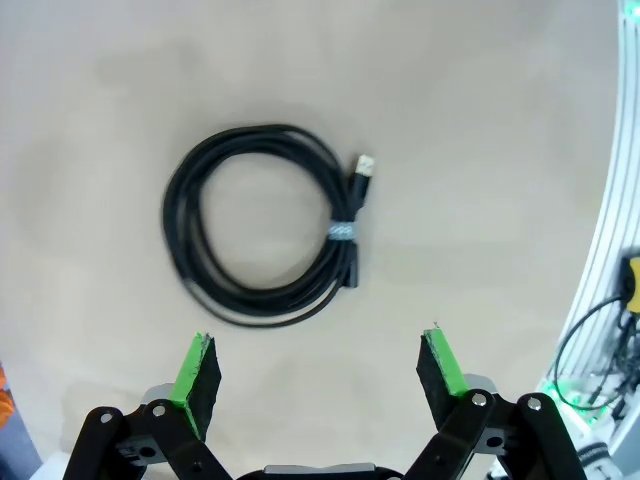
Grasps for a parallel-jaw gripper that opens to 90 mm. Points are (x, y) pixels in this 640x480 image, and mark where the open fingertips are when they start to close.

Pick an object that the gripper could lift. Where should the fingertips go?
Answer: [[299, 253], [366, 290]]

